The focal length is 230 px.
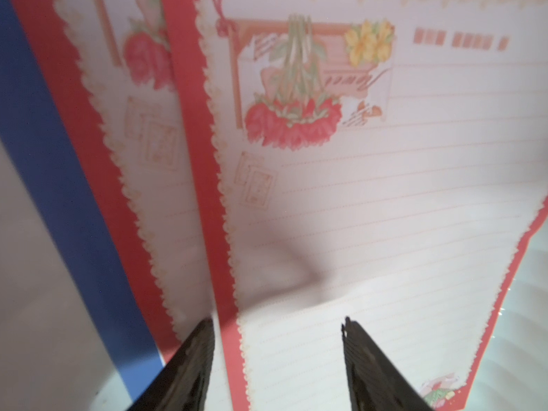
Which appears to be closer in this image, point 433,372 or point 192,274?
point 192,274

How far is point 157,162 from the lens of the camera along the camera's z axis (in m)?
0.070

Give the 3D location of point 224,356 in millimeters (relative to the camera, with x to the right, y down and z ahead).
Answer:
(-22, 63, 106)

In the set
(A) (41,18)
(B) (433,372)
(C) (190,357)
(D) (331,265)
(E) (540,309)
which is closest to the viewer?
(A) (41,18)

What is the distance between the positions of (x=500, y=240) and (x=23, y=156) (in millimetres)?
197

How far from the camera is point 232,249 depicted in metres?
0.088

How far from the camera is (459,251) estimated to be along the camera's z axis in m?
0.117

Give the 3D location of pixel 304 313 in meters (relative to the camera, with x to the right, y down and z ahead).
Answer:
(0.014, 0.047, 0.110)

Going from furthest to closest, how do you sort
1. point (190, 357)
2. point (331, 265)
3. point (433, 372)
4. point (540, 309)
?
point (433, 372) → point (540, 309) → point (331, 265) → point (190, 357)

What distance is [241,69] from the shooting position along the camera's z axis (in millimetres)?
66

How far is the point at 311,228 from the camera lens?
0.093 metres

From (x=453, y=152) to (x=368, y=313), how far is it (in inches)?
3.14

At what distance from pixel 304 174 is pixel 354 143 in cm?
2.1

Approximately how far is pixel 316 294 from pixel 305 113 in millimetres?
74

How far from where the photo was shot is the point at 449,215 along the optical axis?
104 millimetres

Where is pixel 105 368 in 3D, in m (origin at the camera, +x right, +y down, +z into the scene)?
(-0.063, 0.057, 0.089)

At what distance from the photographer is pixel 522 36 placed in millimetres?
80

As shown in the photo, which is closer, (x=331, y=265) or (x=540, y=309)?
(x=331, y=265)

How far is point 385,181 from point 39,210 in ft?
0.367

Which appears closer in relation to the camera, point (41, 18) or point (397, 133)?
point (41, 18)

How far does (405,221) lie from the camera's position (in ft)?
0.330

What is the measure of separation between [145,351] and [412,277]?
0.402 ft

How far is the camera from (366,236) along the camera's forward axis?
0.100 m
